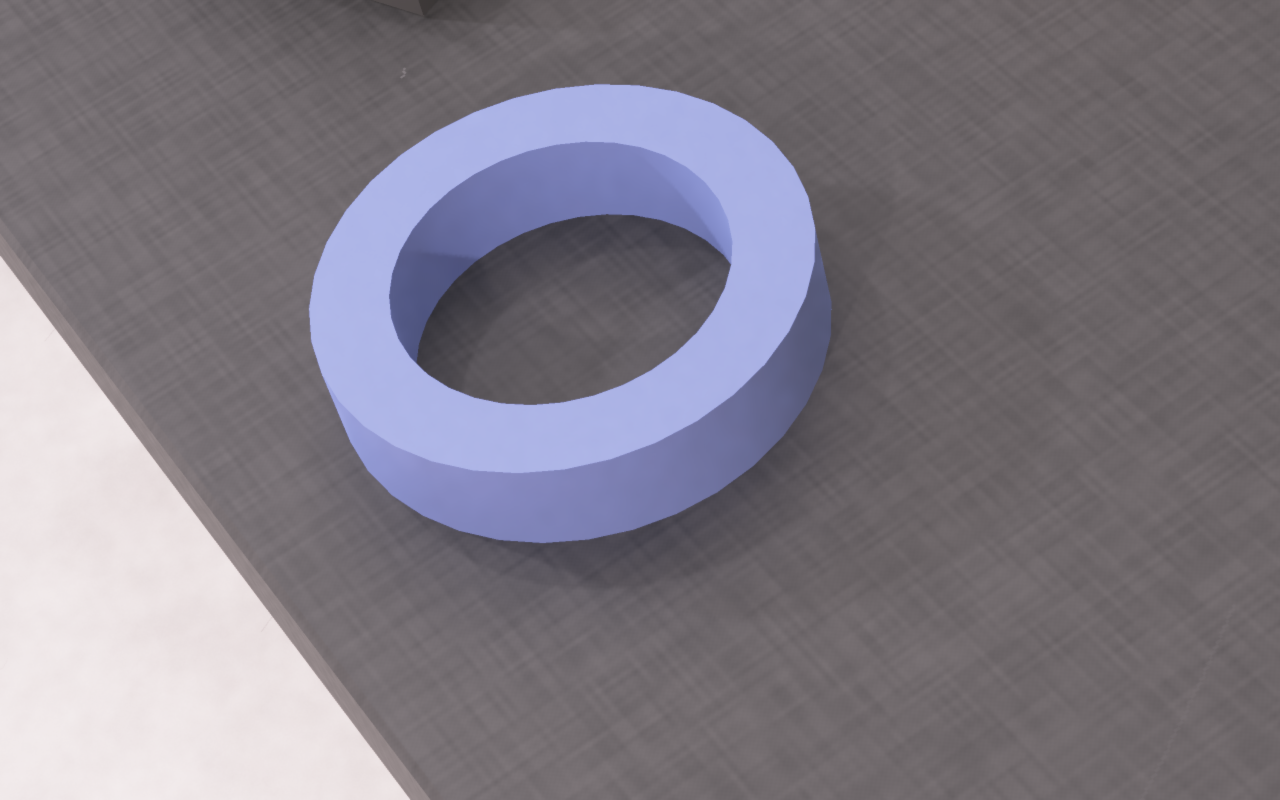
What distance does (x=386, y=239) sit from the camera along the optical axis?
0.691 metres

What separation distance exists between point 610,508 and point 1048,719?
10.4 cm

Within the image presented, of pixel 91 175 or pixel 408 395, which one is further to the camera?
pixel 91 175

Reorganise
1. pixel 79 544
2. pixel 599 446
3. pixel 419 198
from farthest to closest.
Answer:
1. pixel 79 544
2. pixel 419 198
3. pixel 599 446

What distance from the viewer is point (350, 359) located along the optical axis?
2.200ft

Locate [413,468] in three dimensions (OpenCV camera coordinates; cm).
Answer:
(-4.8, 1.4, 65.5)

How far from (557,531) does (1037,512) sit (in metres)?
0.100

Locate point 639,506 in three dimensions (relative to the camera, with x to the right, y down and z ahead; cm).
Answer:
(0.0, 2.2, 65.2)

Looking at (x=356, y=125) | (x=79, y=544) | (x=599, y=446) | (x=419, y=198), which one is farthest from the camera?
(x=79, y=544)

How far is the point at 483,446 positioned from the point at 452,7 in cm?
16.5

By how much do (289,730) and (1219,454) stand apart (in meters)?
1.134

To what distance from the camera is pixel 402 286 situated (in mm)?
691

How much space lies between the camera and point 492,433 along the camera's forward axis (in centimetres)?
64.9

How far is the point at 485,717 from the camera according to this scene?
63.3 centimetres

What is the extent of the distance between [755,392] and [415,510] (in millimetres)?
80

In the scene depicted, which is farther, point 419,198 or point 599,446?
point 419,198

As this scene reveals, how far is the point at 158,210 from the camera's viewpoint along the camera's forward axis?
74.7 centimetres

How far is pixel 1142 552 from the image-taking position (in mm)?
628

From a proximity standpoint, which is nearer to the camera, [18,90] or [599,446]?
[599,446]

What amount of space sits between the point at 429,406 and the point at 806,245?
87 mm

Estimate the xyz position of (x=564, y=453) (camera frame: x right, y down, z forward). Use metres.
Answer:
(-0.016, 0.011, 0.642)

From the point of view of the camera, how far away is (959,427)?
2.156 ft

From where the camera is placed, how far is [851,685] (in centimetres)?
62.1
